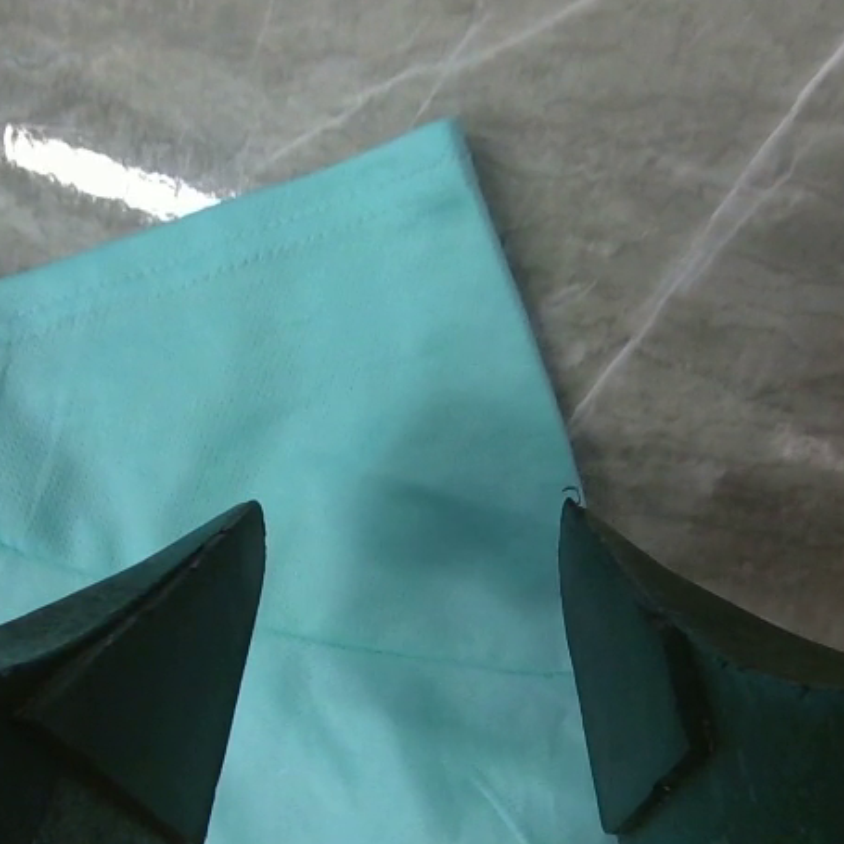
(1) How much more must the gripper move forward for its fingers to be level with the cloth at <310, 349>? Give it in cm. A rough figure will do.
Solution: 5cm forward.
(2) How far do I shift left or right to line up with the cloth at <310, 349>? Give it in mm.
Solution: Best guess: 26mm to the left.
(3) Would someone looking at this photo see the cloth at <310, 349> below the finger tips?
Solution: No.
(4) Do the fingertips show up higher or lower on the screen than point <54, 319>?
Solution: The fingertips are lower in the image.
